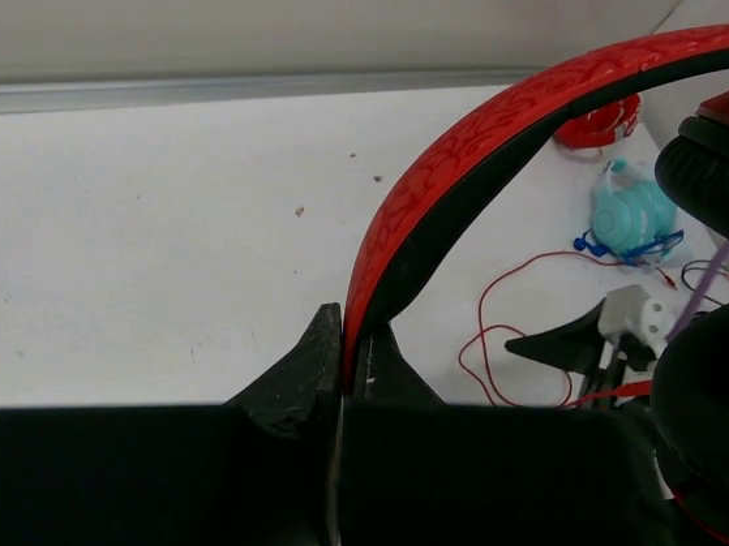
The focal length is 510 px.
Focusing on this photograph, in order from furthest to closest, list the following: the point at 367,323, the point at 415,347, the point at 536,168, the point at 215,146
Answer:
the point at 536,168, the point at 215,146, the point at 415,347, the point at 367,323

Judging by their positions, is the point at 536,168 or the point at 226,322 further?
the point at 536,168

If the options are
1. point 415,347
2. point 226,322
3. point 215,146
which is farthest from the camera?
point 215,146

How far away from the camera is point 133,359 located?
50.8cm

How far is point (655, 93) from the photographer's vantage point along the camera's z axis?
870mm

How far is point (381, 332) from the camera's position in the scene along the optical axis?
0.121 meters

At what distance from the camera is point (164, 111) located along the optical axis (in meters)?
0.632

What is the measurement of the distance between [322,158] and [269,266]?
171 millimetres

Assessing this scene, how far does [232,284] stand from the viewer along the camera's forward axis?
565 mm

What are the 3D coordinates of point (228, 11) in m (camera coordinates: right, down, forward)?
(-0.159, -0.308, 0.595)

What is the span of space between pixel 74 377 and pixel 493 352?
44.7 cm

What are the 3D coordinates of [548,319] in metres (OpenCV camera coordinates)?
(0.237, 0.060, 0.653)

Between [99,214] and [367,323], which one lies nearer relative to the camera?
[367,323]

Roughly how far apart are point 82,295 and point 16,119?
0.231 metres

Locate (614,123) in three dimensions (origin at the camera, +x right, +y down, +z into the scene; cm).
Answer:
(36.4, -21.8, 72.7)

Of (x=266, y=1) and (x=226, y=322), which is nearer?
(x=226, y=322)

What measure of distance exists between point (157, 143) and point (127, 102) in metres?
0.070

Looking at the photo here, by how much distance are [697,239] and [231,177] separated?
707mm

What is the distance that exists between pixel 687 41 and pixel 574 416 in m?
0.101

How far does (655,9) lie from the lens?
0.800 meters

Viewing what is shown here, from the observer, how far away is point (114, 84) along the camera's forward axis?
63.1 cm

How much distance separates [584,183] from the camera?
77.1 cm

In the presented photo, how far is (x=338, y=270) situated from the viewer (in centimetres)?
60.5
